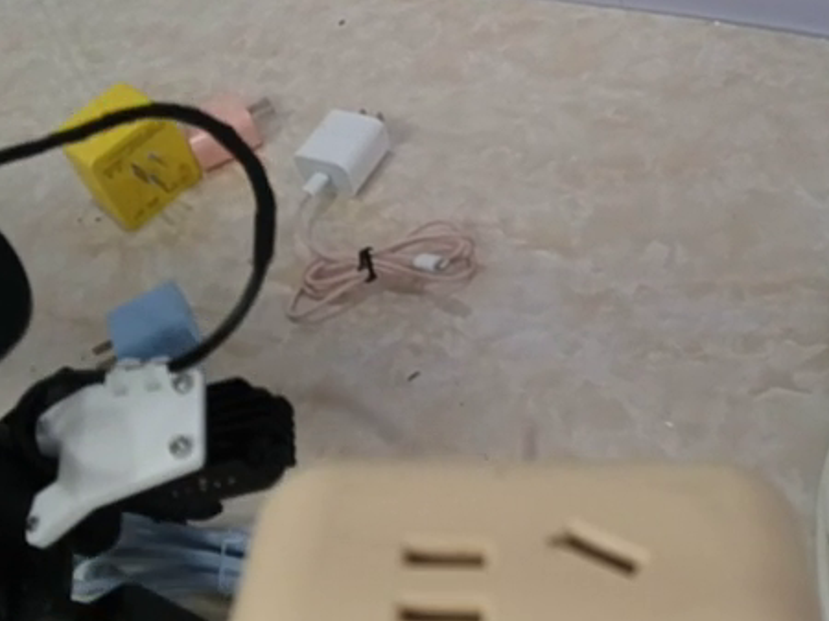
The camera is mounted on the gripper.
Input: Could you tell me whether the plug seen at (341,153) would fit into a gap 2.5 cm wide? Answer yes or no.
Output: no
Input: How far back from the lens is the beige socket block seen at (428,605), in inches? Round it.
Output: 3 in from the camera.
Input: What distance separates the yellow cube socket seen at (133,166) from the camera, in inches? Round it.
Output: 21 in or so.
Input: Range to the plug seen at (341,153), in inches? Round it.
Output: Around 21 in.
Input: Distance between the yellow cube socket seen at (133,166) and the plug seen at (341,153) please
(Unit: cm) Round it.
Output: About 13 cm, straight-line.
